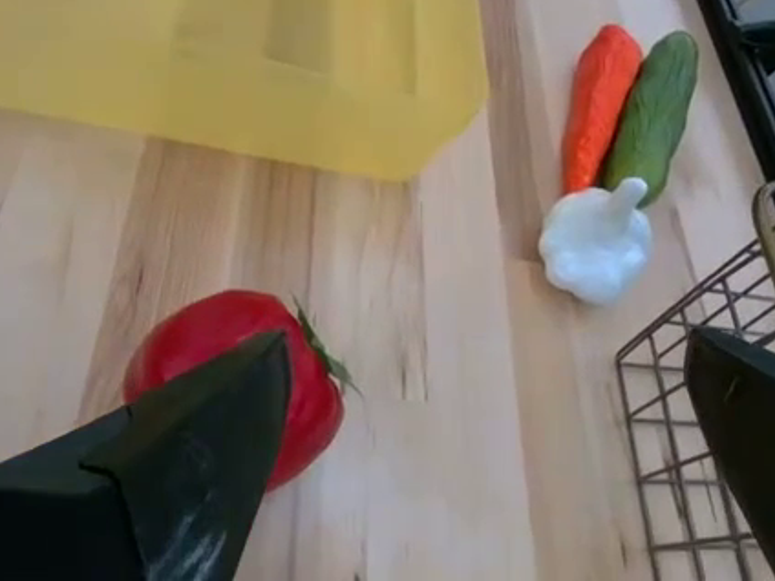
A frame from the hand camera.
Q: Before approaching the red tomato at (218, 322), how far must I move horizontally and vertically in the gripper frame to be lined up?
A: Go 7.9cm to the left and 3.1cm down.
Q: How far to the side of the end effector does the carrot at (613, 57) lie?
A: Looks like 10.5cm to the right.
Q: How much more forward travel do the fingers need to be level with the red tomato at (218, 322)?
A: The red tomato at (218, 322): 7.5cm.
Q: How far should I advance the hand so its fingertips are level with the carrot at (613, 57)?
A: 30.7cm forward.
